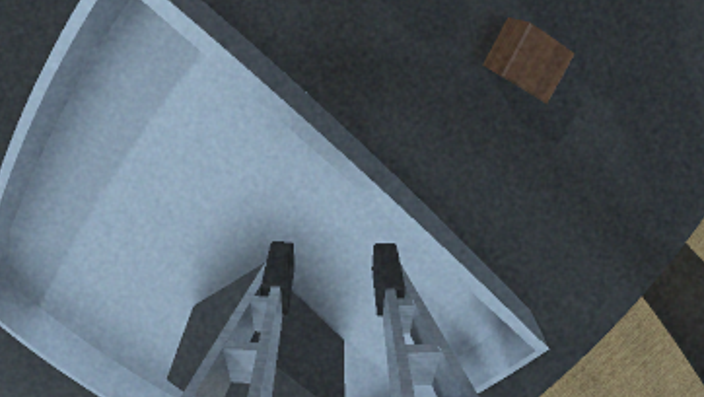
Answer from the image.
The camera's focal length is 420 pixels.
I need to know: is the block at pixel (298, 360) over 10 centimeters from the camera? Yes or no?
Yes.
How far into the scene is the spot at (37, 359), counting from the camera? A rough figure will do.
27 centimeters.
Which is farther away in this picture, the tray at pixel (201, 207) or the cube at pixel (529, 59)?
The tray.
